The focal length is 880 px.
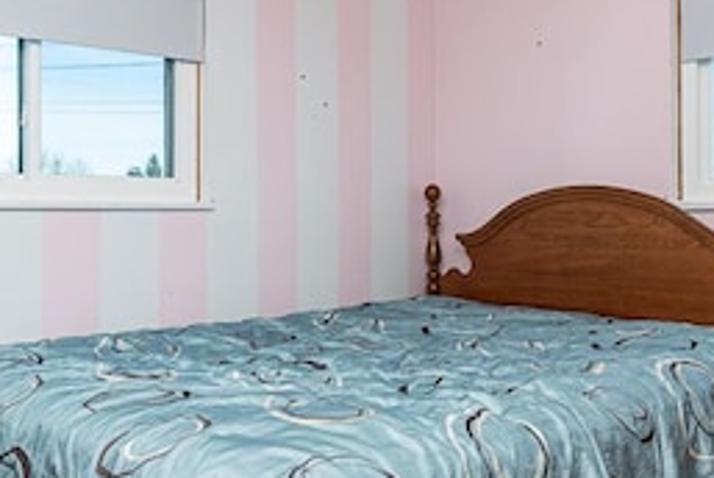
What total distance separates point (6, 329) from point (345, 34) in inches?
70.7

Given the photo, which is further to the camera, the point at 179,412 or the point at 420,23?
the point at 420,23

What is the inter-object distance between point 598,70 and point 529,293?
895mm

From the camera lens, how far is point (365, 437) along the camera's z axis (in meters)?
1.45

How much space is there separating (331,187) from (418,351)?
130 centimetres

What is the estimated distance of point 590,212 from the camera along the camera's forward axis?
130 inches

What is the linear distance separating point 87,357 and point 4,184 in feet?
2.62

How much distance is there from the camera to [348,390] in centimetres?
188

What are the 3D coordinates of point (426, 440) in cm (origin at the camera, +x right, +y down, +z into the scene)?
(12, 34, 146)

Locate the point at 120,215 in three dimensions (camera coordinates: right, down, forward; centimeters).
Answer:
(-79, -8, 293)

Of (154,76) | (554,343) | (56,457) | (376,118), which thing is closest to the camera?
(56,457)

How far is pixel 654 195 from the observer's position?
323cm

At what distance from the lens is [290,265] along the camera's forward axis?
3.43m

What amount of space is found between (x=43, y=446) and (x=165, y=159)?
168 cm

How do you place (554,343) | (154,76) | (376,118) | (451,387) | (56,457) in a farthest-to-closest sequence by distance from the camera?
1. (376,118)
2. (154,76)
3. (554,343)
4. (451,387)
5. (56,457)

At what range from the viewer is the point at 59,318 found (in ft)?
9.14

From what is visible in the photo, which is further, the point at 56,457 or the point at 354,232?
the point at 354,232

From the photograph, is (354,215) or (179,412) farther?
(354,215)

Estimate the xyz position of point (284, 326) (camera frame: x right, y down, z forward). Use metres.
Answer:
(-0.24, 0.29, 2.91)

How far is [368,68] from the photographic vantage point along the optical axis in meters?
3.74

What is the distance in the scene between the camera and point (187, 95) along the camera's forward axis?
3163 mm

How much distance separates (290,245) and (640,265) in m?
1.30

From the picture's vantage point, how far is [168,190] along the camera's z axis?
123 inches
